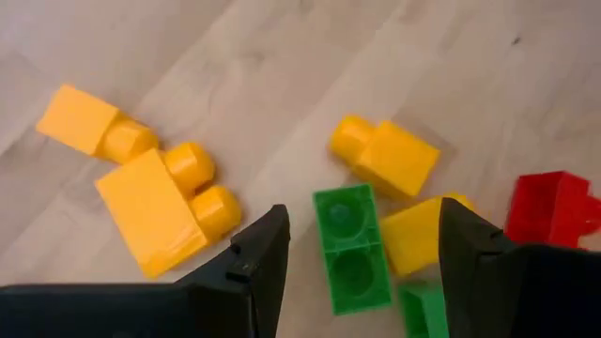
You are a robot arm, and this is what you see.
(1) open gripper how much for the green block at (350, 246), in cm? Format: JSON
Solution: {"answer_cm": 3.1}
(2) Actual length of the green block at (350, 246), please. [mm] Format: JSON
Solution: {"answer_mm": 63}
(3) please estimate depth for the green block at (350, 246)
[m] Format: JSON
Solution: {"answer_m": 0.157}
